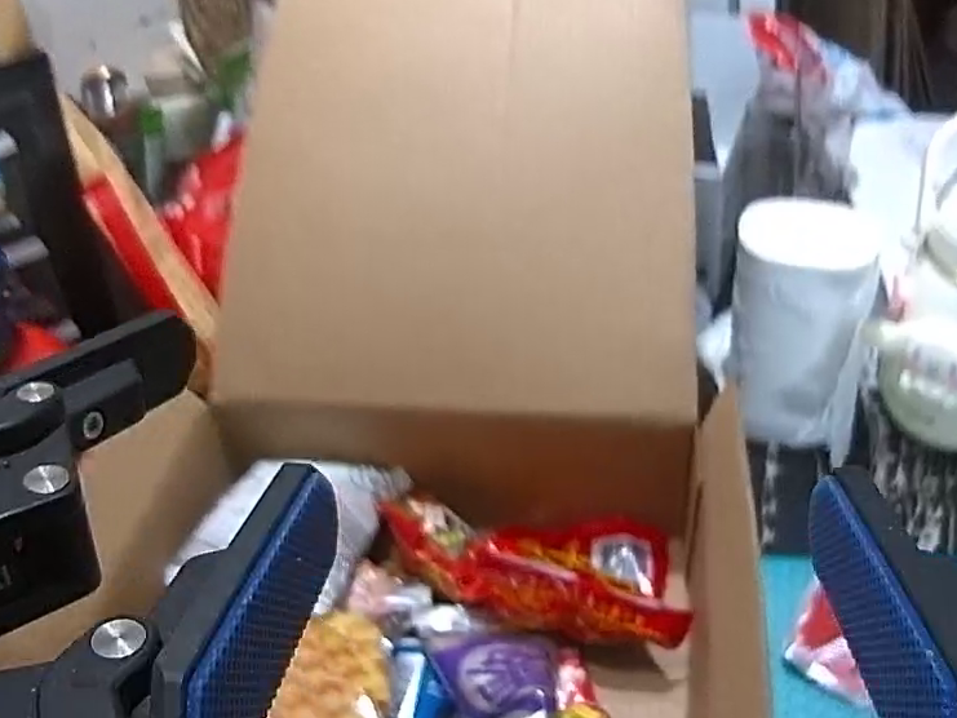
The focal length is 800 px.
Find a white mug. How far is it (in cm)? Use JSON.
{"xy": [798, 309], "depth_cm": 39.6}
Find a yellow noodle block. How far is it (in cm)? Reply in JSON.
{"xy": [320, 696], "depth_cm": 24.6}
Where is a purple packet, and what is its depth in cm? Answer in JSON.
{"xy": [501, 683], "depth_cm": 26.5}
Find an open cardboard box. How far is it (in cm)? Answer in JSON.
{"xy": [463, 205], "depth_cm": 36.3}
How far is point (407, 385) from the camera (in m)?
0.343
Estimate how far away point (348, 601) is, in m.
0.302
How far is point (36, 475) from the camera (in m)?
0.092
